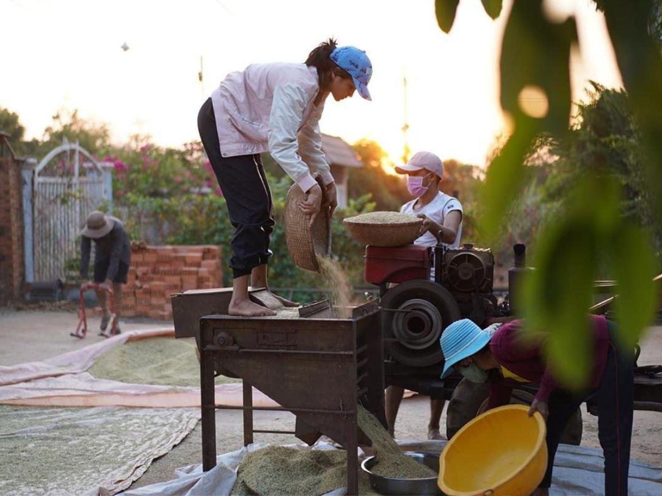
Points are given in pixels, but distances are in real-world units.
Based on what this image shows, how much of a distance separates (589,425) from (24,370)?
4635mm

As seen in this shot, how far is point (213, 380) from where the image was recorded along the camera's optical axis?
159 inches

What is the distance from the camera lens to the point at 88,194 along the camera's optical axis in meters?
14.3

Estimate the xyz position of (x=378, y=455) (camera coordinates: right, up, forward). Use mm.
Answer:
(231, -1002, 4073)

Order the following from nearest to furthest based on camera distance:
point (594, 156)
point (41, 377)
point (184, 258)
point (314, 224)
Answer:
point (594, 156), point (314, 224), point (41, 377), point (184, 258)

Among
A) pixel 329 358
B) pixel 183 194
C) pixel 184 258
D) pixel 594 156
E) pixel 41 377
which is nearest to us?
pixel 594 156

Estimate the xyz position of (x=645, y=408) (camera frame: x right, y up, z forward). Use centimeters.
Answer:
(164, -84, 439)

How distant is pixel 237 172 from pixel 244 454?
1528 mm

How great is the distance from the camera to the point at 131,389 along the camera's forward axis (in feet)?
21.9

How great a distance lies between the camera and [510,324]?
1.03m

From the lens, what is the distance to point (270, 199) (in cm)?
431

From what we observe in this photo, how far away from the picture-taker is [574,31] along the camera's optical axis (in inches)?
25.0

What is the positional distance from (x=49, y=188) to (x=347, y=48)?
35.5 feet

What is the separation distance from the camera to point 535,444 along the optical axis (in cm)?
359

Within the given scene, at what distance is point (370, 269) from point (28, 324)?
23.7ft

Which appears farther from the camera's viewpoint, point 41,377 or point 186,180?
point 186,180

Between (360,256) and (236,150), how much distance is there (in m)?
9.04

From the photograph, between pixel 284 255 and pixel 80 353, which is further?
pixel 284 255

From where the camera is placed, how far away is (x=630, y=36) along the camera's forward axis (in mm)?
610

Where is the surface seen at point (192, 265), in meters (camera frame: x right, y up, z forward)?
(-1.94, -0.24, 11.87)

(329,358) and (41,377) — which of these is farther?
(41,377)

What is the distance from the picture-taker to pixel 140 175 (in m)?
16.0

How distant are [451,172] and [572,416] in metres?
3.90
